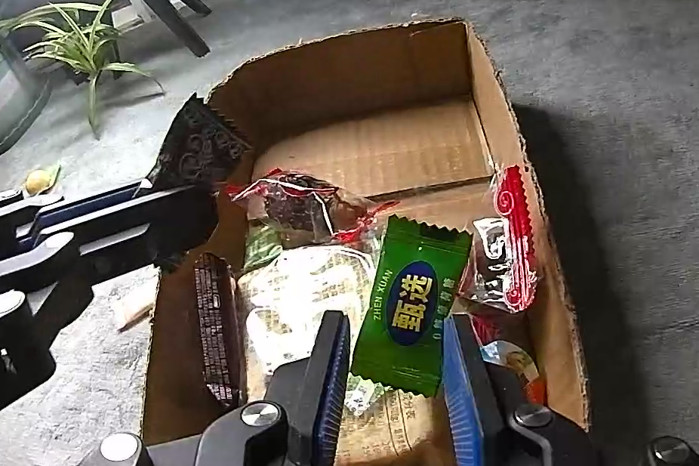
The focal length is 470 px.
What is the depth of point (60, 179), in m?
0.37
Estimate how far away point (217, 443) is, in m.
0.07
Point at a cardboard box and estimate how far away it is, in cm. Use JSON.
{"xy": [402, 111], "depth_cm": 30.9}
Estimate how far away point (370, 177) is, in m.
0.28
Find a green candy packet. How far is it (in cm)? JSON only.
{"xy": [398, 350], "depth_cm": 12.2}
